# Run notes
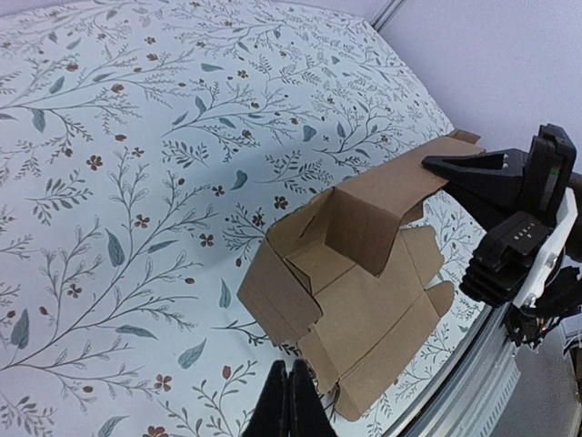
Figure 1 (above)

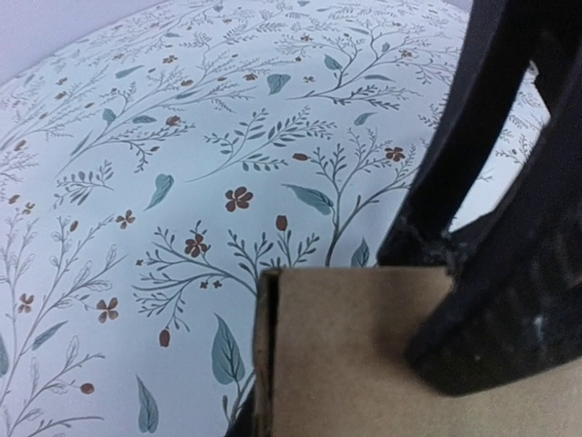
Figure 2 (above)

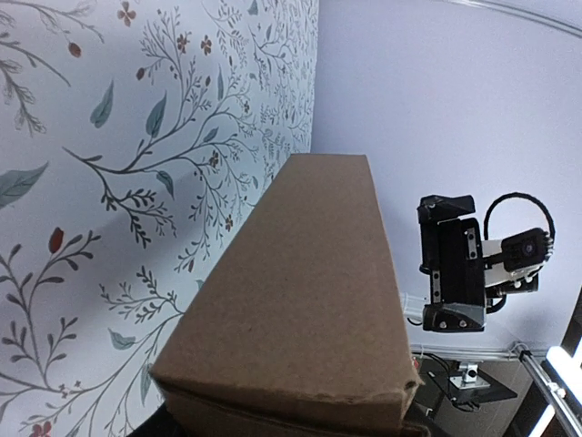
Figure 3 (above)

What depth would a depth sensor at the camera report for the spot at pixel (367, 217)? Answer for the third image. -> 108 mm
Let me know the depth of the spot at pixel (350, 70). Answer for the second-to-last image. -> 253 mm
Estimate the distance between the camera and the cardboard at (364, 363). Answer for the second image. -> 38 mm
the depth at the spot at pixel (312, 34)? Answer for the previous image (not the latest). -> 298 mm
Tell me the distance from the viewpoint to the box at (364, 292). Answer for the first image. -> 307 mm
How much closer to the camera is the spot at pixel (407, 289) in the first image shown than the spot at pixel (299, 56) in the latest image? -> 184 mm
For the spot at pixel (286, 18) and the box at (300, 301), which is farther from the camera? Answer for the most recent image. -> the spot at pixel (286, 18)
